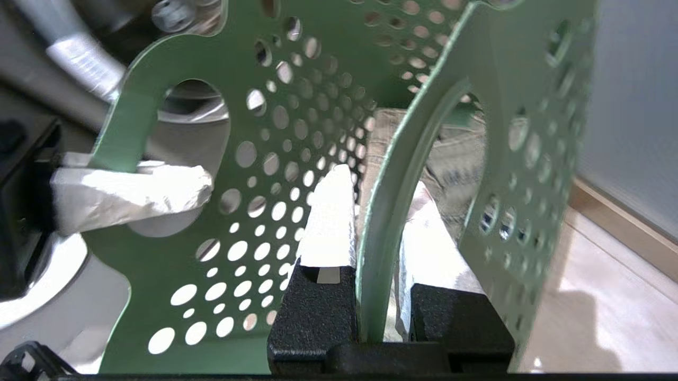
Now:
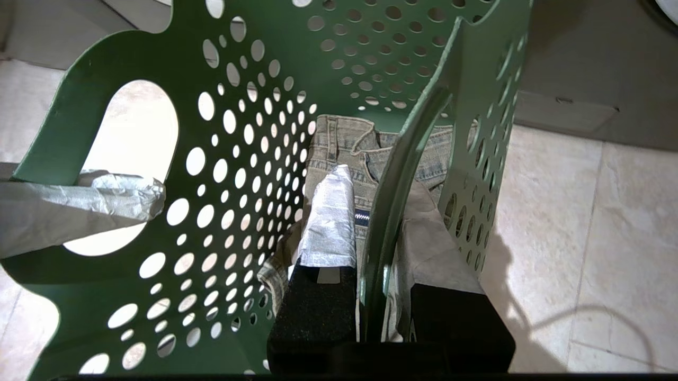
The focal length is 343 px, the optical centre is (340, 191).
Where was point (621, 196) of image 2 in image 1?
out of view
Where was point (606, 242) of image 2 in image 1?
out of view
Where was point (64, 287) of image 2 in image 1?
moved
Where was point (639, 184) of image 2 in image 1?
out of view
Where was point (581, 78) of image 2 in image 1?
out of view
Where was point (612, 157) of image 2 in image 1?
out of view
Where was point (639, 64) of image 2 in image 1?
out of view
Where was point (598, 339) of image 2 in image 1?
out of view
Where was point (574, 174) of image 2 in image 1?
out of view
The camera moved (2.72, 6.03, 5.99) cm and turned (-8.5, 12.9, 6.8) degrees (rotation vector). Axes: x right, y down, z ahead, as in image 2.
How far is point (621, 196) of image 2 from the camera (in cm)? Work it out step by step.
Same point in image 1: out of view, so can't triangulate
Depth by eye ≈ 66.1 cm
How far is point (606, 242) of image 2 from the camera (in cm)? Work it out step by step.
Same point in image 1: out of view, so can't triangulate
Depth by eye ≈ 64.9 cm
